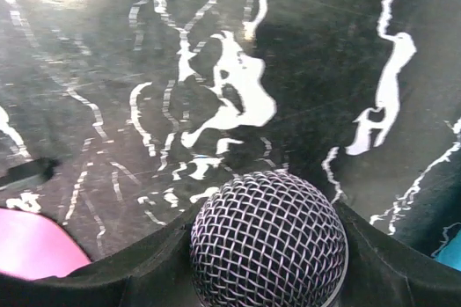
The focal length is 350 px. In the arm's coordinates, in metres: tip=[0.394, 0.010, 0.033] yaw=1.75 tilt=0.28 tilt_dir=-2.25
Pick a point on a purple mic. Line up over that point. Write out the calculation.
Purple mic: pixel (268, 252)
Where the gripper would land: (270, 207)
Offset right in the picture ≈ 0.009 m
Offset up in the picture ≈ 0.027 m, after correcting for the viewing angle (in raw pixels, the point is below the landing spot)
Picture right, in the arm's axes = (cos(yaw), sin(yaw)) = (cos(1.75), sin(1.75)) = (-0.178, 0.984)
Picture up, in the arm's axes = (-sin(yaw), cos(yaw)) = (-0.984, -0.178)
Move = offset right × picture right + offset up × picture up = 0.009 × (-0.178, 0.984) + 0.027 × (-0.984, -0.178) = (-0.028, 0.004) m
Target = tip + move = (0.394, 0.010) + (-0.028, 0.004) = (0.366, 0.014) m
Distance to move = √((-0.028)² + 0.004²) = 0.028 m
Lined up before the move (within 0.02 m)? 0.028 ≥ 0.02, so no
